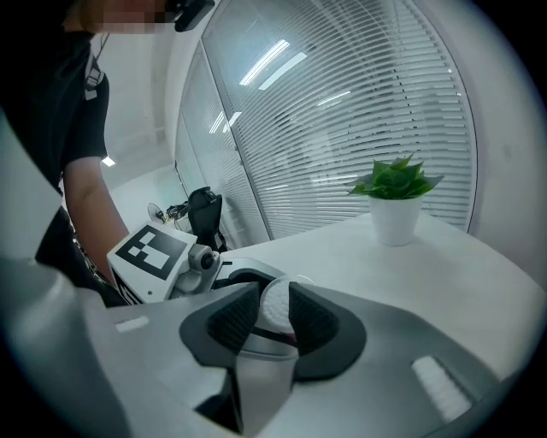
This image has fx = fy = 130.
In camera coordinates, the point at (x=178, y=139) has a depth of 6 feet.
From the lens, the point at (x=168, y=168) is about 10 feet away.
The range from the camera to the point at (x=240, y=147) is 3 feet.
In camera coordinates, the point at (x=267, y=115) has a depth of 2 feet.
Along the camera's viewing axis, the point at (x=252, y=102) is 2 feet out.
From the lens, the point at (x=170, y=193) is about 10 feet away.
